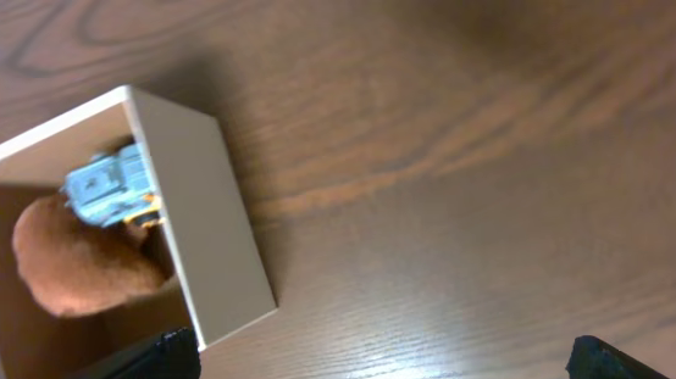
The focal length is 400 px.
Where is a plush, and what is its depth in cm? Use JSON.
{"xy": [87, 272], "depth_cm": 30.3}
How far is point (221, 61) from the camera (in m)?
0.360
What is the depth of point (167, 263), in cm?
37.1
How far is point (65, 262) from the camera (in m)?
0.299
